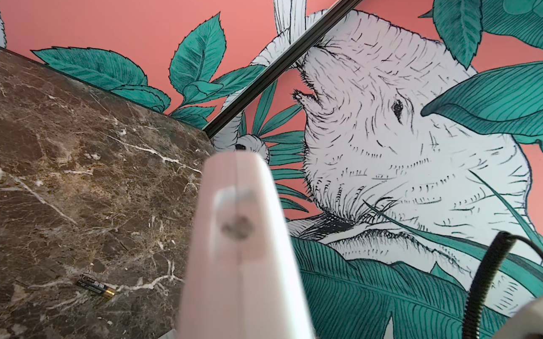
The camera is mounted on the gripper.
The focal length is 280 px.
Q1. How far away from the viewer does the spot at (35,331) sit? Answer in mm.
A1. about 235 millimeters

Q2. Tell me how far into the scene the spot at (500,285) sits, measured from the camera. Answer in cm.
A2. about 68 centimeters

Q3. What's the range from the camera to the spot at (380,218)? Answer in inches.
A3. about 30 inches

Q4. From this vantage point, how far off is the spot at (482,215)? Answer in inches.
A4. about 27 inches

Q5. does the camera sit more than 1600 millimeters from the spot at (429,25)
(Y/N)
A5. N

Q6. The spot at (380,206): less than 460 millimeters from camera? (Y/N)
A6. N

